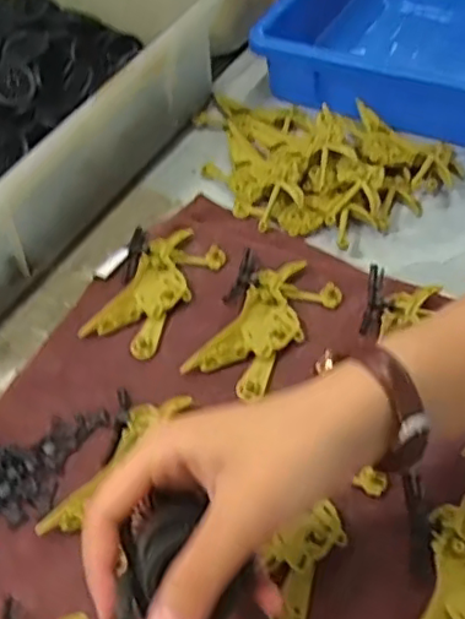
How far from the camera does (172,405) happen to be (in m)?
0.413

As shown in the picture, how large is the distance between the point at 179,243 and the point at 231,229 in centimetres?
3.8

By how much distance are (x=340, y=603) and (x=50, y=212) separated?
1.026ft

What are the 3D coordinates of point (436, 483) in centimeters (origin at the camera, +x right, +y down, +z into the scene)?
(10.5, 9.0, 38.1)

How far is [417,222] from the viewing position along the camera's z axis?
1.675ft

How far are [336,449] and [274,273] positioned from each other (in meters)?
0.205

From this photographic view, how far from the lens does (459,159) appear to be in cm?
54.0

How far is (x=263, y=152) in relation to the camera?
1.762 ft

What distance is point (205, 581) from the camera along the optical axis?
0.259 m

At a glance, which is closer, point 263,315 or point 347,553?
point 347,553

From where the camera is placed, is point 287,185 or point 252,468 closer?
point 252,468

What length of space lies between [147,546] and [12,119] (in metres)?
0.375

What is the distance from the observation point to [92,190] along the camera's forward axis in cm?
51.6

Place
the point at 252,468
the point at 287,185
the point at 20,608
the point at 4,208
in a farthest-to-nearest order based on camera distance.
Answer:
the point at 287,185, the point at 4,208, the point at 20,608, the point at 252,468

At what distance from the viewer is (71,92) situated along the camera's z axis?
583 mm

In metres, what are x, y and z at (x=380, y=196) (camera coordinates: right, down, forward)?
(0.105, -0.081, 0.516)

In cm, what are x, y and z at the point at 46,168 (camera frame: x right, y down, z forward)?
(-12.0, -9.1, 44.5)

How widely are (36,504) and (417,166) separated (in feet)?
1.123

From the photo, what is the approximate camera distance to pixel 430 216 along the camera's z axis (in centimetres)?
51.3

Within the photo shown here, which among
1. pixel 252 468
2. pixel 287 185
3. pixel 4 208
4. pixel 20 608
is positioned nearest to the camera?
pixel 252 468

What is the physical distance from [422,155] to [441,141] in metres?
0.052

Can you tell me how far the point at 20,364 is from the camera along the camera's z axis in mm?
462

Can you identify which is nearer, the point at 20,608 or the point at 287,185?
the point at 20,608
